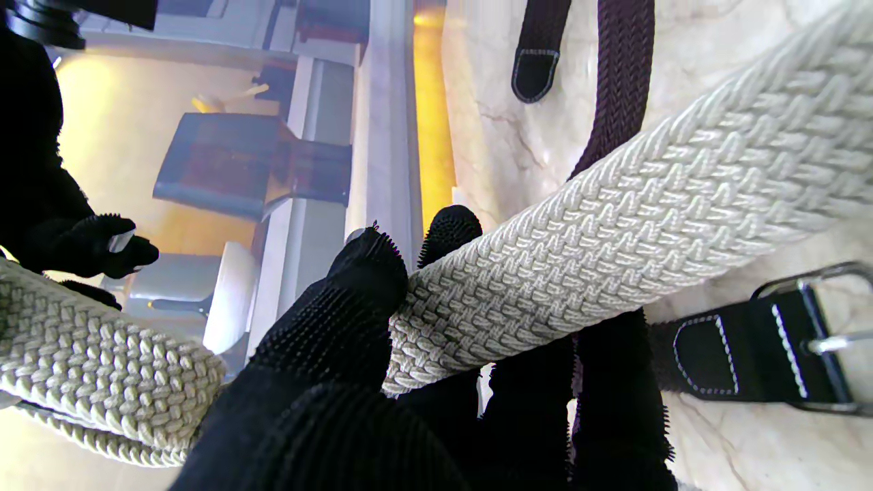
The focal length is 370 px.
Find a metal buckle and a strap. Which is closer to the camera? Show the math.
Metal buckle: pixel (826, 345), depth ≈ 10.8 cm
Strap: pixel (732, 353), depth ≈ 13.3 cm
Comparison: 10.8 < 13.3
Closer: metal buckle
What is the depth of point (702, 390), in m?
0.145
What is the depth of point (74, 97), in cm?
53.5
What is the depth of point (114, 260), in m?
0.150
